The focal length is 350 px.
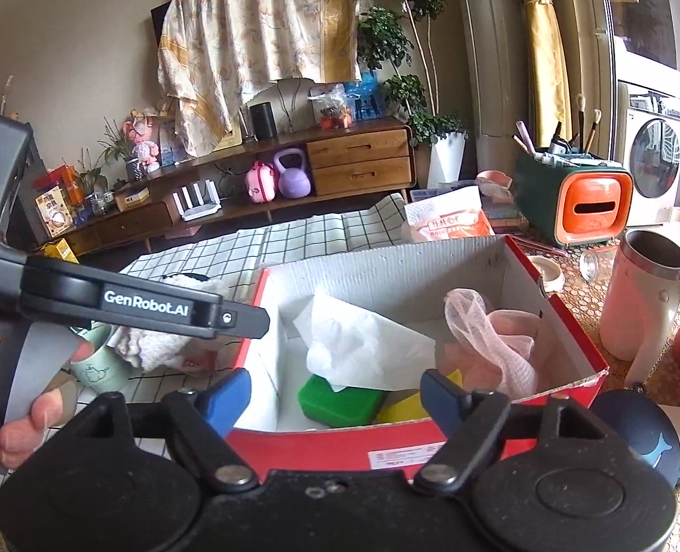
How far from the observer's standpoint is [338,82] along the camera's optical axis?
168.3 cm

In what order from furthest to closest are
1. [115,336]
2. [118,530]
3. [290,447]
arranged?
[115,336], [290,447], [118,530]

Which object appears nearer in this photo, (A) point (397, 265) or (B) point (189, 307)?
(B) point (189, 307)

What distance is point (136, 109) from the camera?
68.96 inches

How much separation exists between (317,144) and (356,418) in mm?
1585

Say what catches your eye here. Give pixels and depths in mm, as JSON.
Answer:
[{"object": "red box", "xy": [574, 329], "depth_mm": 231}]

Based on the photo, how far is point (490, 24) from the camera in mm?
1242

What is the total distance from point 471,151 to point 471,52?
0.592m

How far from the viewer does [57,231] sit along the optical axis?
1845 mm

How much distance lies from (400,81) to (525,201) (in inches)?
55.26

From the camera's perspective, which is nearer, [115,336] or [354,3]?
[115,336]

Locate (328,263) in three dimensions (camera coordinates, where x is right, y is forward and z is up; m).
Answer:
(-0.013, 0.384, 0.014)

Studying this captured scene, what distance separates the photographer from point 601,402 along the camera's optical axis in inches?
9.90

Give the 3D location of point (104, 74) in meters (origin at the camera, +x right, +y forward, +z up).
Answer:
(-1.525, 1.599, 1.342)

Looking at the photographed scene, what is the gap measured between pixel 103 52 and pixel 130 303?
249.9 cm

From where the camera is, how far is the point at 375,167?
1.733m

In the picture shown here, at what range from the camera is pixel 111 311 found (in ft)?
0.372

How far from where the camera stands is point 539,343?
0.890 feet
